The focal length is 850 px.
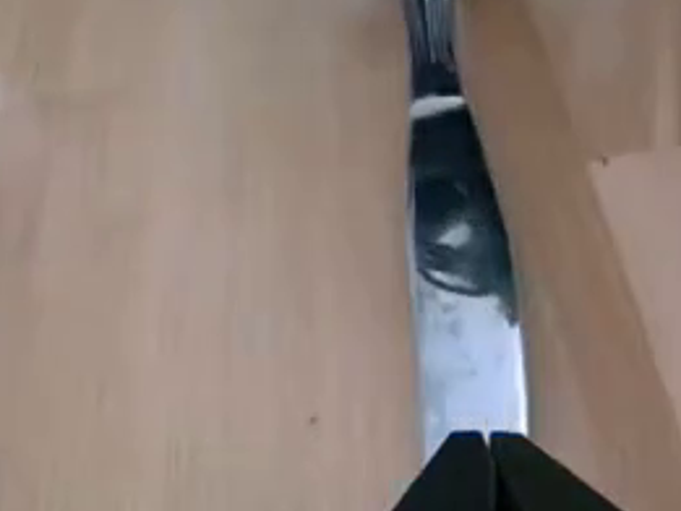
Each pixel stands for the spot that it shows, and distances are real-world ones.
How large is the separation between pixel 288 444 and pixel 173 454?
0.02m

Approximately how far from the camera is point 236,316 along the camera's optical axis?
165 millimetres

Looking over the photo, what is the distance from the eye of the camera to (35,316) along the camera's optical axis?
0.577 feet

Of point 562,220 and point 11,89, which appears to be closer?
point 562,220

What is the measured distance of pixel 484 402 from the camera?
0.13m

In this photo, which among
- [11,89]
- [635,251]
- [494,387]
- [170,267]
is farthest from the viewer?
[11,89]

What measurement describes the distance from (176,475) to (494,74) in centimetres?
11.6

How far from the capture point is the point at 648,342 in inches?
5.58

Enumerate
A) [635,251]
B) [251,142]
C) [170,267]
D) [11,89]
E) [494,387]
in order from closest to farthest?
[494,387]
[635,251]
[170,267]
[251,142]
[11,89]

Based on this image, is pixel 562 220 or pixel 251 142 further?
pixel 251 142

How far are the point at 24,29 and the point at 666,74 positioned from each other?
0.583 ft

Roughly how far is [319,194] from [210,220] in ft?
0.08

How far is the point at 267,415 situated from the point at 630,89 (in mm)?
108

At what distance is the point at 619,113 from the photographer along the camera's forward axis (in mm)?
182

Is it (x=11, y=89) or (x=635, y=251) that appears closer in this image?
(x=635, y=251)

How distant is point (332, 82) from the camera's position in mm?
210

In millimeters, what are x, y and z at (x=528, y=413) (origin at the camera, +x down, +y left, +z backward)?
(26, -32, -137)

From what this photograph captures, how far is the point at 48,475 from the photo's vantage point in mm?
149

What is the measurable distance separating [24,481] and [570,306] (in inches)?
3.99

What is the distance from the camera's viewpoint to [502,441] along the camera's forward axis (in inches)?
3.89

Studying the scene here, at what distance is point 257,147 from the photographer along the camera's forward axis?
0.20 m

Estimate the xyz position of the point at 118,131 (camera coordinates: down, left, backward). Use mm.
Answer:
(-29, 53, -213)

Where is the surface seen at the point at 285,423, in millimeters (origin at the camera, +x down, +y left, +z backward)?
(29, 9, -146)
